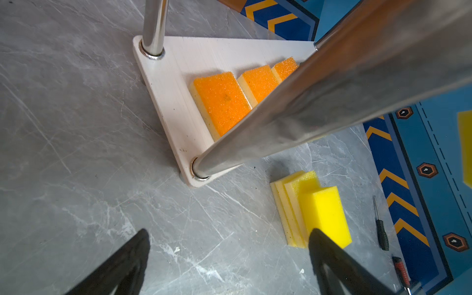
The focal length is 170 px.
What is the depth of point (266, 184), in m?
0.34
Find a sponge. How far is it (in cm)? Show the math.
Position in the image: (320, 204)
Edge pixels: (305, 225), (344, 214)
Size in the image = sqrt((344 - 305)^2 + (225 - 214)^2) = 41 px
Actual size ≈ 6.8 cm
Distance from the camera = focal length * actual size / size in the image = 170 * 6.8 / 41 = 28.2 cm
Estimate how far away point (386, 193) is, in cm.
63.0
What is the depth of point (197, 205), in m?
0.26
